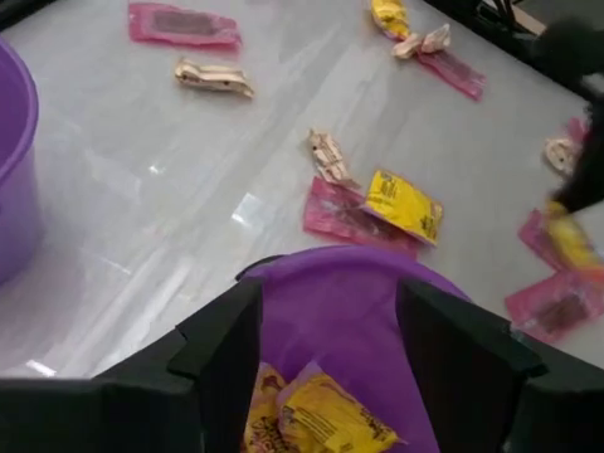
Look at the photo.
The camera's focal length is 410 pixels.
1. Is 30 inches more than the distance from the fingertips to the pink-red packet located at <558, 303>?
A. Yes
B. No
A.
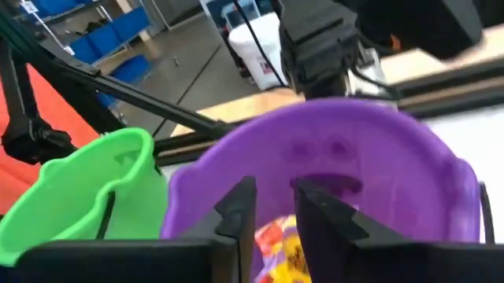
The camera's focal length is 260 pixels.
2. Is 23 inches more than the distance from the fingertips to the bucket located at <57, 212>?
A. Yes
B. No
A.
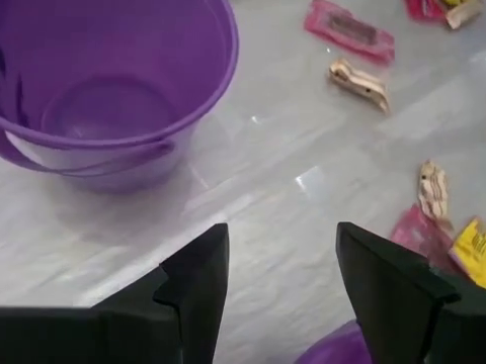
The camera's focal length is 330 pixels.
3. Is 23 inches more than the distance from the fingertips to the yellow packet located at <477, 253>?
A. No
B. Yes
B.
